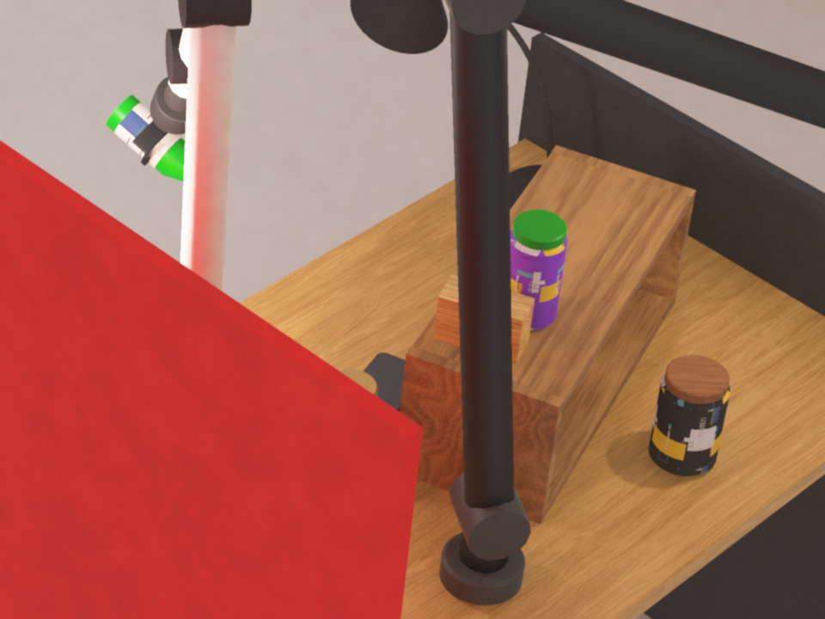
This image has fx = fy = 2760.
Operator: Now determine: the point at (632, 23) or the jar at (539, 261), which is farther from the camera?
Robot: jar at (539, 261)
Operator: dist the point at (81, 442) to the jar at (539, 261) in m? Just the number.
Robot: 0.58
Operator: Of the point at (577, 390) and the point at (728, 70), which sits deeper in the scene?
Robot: point at (577, 390)
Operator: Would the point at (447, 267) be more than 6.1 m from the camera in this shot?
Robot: no
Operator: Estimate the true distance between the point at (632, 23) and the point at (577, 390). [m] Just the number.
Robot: 0.82
